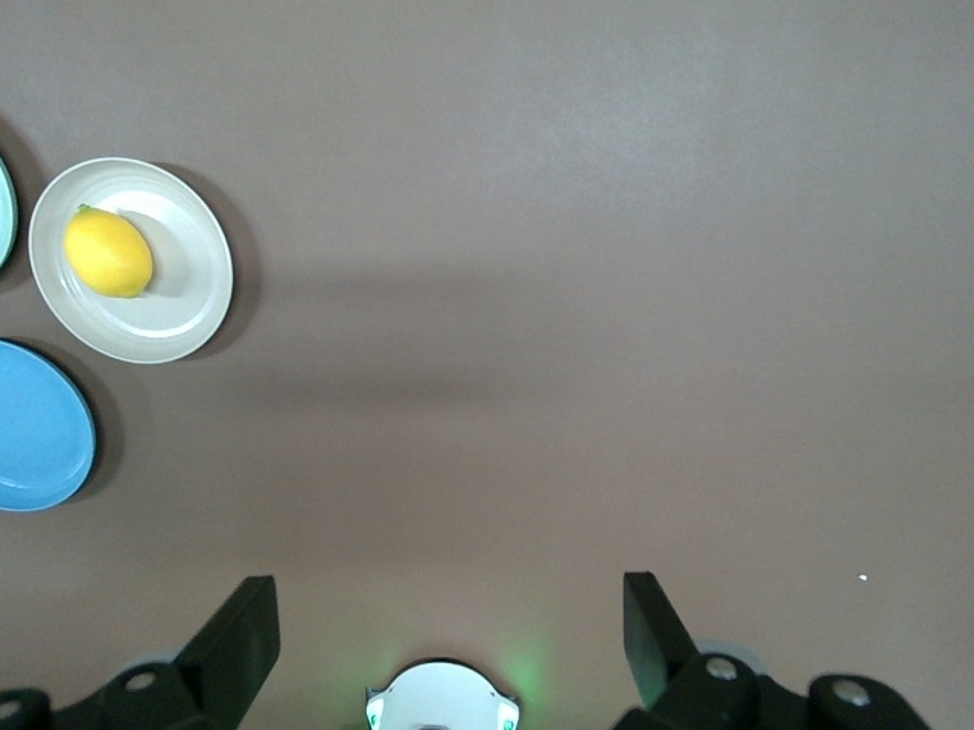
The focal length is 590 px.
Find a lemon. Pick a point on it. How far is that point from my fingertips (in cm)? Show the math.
Where the fingertips would meet: at (451, 581), depth: about 16.4 cm
Lemon: at (107, 250), depth: about 52.9 cm
Forward = object depth - fingertip depth = 52.9 - 16.4 = 36.5 cm
Right of the fingertips: about -33.7 cm
Down from the fingertips: about -16.6 cm
Total distance = sqrt(forward^2 + right^2 + down^2) = sqrt(36.5^2 + (-33.7)^2 + (-16.6)^2) = 52.4 cm
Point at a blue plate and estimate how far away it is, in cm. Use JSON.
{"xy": [46, 417], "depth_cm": 63.0}
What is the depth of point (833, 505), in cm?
62.8
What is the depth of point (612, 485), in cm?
63.3
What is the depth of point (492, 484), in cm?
63.9
